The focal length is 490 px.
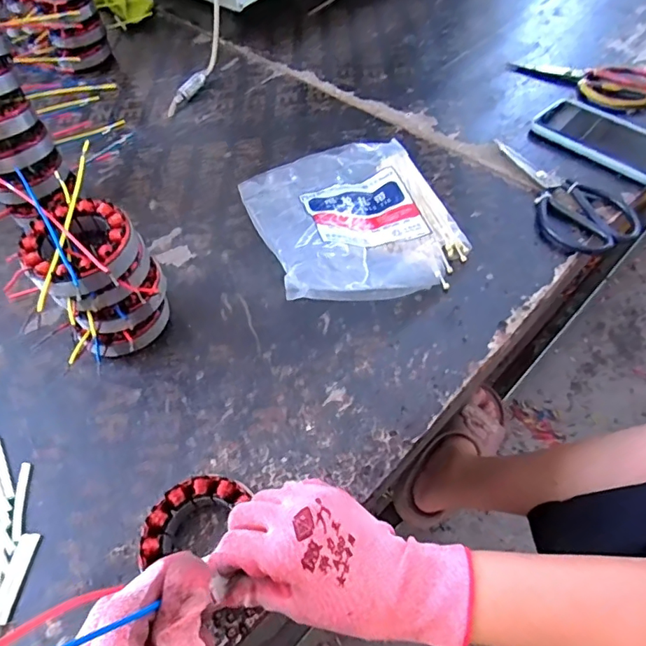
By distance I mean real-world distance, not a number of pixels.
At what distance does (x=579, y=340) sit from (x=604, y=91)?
55.2cm

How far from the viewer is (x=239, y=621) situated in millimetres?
337

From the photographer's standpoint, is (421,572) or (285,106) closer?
(421,572)

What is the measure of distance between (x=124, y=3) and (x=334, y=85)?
1.445 ft

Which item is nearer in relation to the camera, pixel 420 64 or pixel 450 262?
pixel 450 262

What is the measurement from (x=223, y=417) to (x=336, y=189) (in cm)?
28.7

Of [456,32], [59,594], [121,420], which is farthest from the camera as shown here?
[456,32]

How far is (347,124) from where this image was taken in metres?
0.659

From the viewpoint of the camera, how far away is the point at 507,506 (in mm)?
595

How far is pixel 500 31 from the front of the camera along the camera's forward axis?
798 mm

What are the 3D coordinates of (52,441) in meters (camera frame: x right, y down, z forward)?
(-0.233, 0.102, 0.423)

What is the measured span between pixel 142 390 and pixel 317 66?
1.838 ft

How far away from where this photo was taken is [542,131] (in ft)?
1.998

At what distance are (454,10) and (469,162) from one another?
416 millimetres

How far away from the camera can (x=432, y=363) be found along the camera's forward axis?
1.453 feet

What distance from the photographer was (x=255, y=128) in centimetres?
67.4

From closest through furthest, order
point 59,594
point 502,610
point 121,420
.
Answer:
1. point 502,610
2. point 59,594
3. point 121,420

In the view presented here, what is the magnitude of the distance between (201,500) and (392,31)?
2.563 ft

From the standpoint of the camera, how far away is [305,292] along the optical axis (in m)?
0.424

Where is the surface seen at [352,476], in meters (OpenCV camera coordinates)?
(0.023, 0.120, 0.387)

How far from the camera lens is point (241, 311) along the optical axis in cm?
49.5

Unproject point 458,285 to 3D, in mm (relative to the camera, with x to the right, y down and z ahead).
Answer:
(134, -37, 490)

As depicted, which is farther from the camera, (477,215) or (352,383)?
(477,215)
